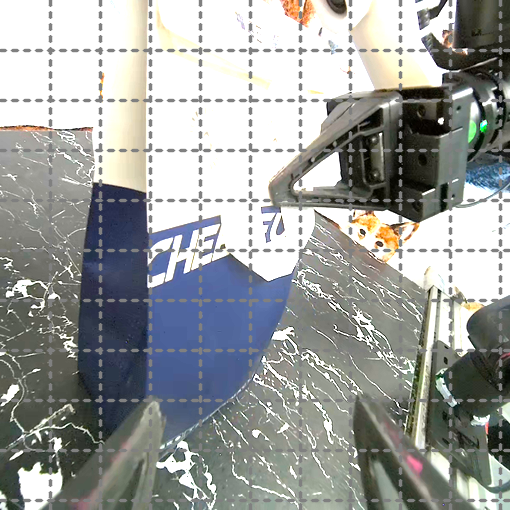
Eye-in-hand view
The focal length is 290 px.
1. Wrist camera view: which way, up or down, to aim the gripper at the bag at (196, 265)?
up
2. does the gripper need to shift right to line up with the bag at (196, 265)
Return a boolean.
false
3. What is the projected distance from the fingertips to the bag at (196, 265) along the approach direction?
~6.5cm
